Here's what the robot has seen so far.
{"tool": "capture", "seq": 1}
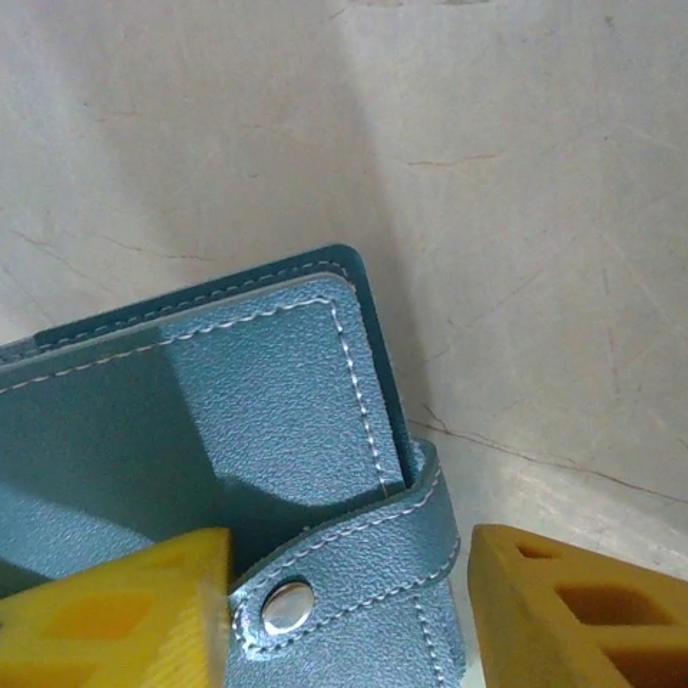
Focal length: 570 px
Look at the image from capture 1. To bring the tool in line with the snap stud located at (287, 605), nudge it left.
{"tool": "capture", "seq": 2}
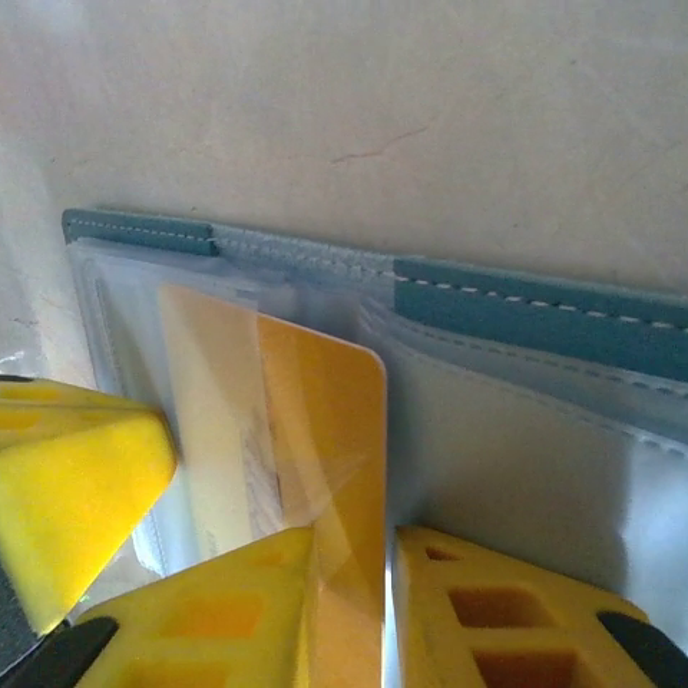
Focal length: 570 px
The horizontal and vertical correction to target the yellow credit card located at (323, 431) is 0.005 m to the left and 0.022 m up.
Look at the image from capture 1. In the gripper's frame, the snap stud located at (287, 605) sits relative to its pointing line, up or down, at 0.003 m down.
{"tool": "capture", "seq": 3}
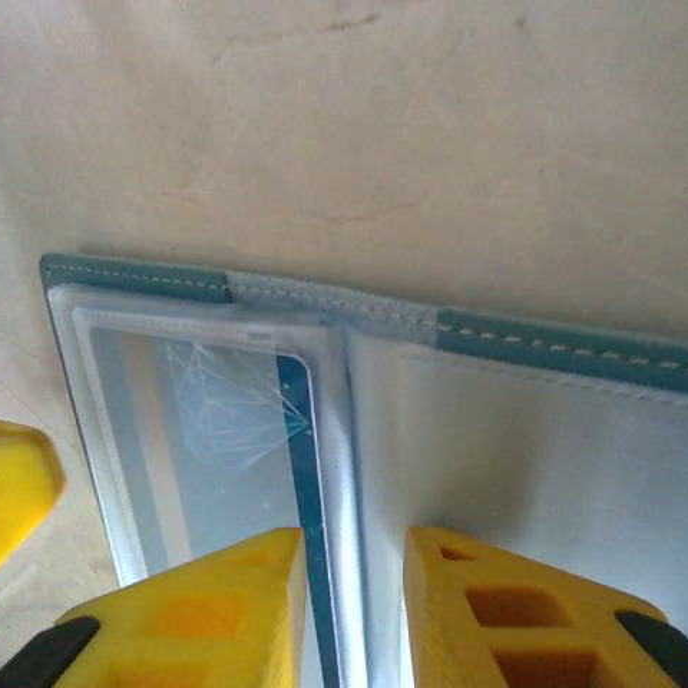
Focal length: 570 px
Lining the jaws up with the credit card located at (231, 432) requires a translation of 0.025 m to the left and 0.004 m up.
